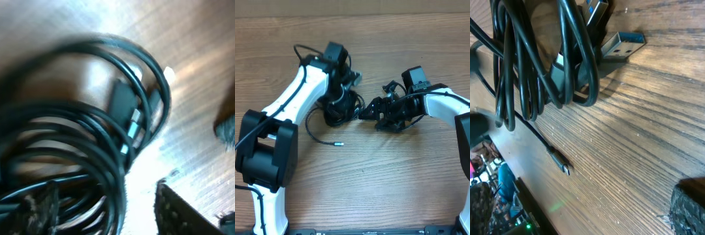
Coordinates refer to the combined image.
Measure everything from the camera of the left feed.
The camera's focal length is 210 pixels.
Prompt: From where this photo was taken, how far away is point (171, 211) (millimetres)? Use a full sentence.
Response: The distance from the camera to point (171, 211) is 73 millimetres.

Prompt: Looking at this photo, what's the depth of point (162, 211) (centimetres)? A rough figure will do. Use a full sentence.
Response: From where the picture was taken, point (162, 211) is about 8 centimetres away.

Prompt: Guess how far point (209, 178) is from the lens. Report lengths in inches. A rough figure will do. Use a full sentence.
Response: The camera sees point (209, 178) at a depth of 7 inches.

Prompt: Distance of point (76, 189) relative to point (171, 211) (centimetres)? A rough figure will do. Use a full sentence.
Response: A string stretched from point (171, 211) to point (76, 189) would measure 9 centimetres.

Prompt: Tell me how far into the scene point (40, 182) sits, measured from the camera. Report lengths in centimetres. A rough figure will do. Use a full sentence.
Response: Point (40, 182) appears at a camera distance of 14 centimetres.

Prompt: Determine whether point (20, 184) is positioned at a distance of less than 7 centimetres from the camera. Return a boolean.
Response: False

